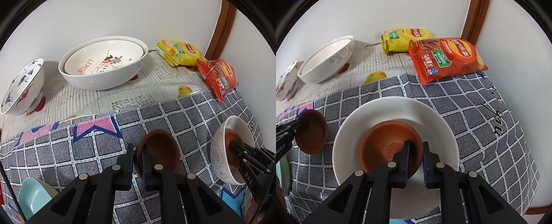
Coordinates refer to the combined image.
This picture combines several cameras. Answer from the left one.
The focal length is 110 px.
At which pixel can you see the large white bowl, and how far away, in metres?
(96, 80), 0.151 metres

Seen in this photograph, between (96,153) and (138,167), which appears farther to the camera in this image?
(96,153)

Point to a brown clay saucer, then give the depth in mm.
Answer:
[160, 150], 135 mm

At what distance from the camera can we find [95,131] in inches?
6.29

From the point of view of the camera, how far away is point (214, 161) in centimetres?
12.0

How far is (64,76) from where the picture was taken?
143mm

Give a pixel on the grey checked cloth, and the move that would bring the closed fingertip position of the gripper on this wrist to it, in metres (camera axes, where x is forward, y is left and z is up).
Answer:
[86, 154], offset (0.013, 0.076, -0.019)

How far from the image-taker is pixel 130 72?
16.8cm

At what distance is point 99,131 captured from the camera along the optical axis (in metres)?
0.161

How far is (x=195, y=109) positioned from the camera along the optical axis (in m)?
0.195

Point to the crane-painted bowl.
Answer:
[22, 86]

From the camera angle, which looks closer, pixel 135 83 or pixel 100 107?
pixel 100 107

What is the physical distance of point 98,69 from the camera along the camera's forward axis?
0.740 ft

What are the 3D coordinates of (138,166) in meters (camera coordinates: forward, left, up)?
(0.104, -0.003, -0.049)

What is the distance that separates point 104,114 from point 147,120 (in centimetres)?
7.3

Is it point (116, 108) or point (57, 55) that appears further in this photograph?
point (57, 55)

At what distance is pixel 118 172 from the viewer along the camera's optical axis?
0.073 meters

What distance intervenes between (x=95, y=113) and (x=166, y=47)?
268 mm

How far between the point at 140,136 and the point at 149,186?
0.334 ft

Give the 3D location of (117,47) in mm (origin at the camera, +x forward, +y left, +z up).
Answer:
(237, 52, 199)

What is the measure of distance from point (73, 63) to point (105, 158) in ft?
0.731

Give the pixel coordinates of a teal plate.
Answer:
[33, 198]
